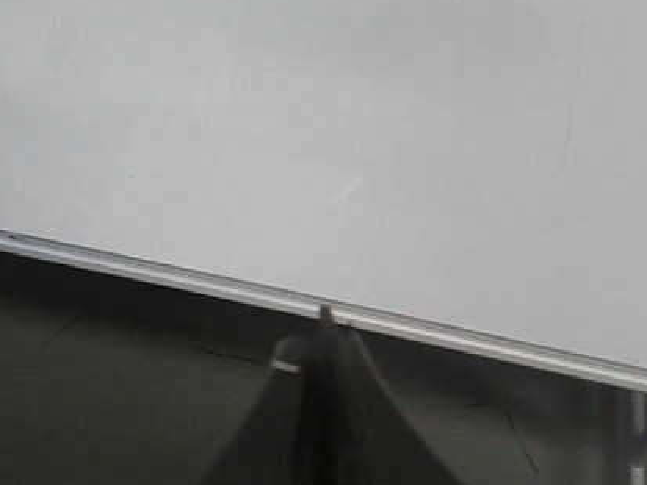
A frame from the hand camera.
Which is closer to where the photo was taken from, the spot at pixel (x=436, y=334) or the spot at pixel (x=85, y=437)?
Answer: The spot at pixel (x=436, y=334).
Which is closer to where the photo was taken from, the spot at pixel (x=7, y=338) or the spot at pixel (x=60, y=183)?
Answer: The spot at pixel (x=60, y=183).
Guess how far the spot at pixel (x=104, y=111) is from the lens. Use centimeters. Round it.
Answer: 48 centimeters.
